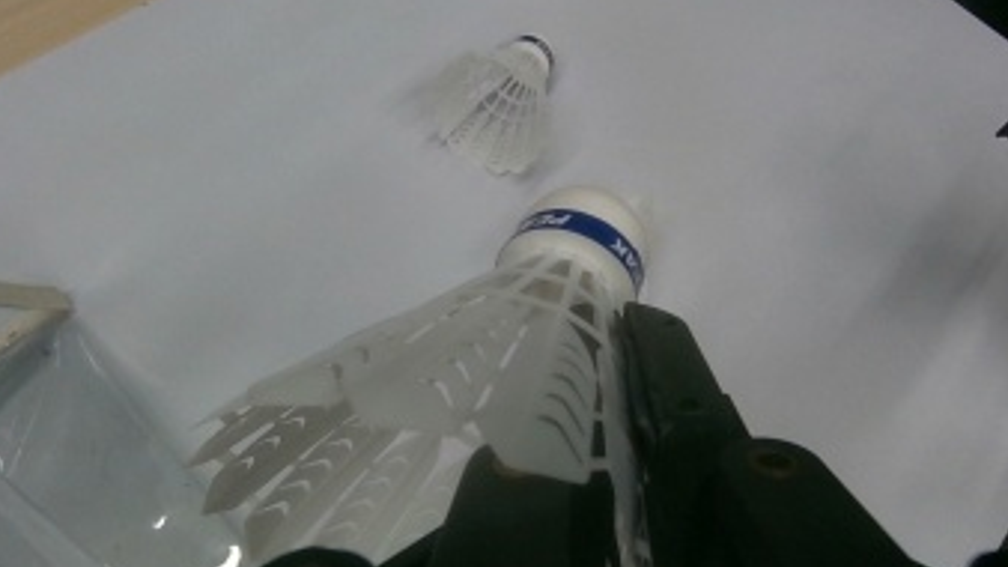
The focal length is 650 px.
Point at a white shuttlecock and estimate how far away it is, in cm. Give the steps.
Pixel: (490, 88)
Endpoints: (436, 105), (547, 105)
Size in the image = 547 - 436 = 111 px
Actual size: about 5.9 cm
Distance = focal length * actual size / size in the image = 650 * 5.9 / 111 = 34.5 cm
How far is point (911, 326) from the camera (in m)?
0.345
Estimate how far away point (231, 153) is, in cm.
31.6
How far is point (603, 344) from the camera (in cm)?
10.1
